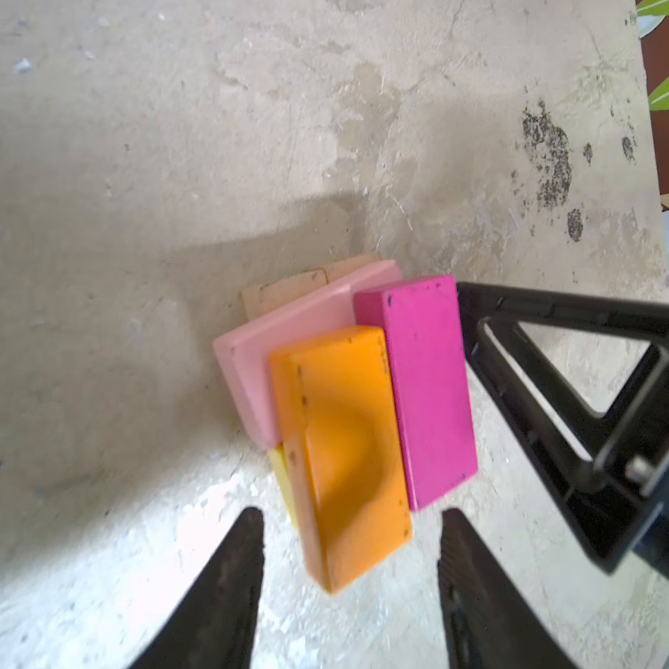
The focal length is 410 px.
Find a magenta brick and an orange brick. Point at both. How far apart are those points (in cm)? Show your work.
Magenta brick: at (422, 383), depth ≈ 11.9 cm
Orange brick: at (342, 447), depth ≈ 10.3 cm
Gap across the image ≈ 2.6 cm
Depth gap = 11.9 - 10.3 = 1.6 cm
Distance = sqrt(gap across the image^2 + depth gap^2) = sqrt(2.6^2 + 1.6^2) = 3.1 cm
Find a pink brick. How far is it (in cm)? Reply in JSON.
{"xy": [264, 347], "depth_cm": 10.9}
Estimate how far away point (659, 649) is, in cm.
31.8
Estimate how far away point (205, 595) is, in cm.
6.8
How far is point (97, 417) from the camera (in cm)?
11.2
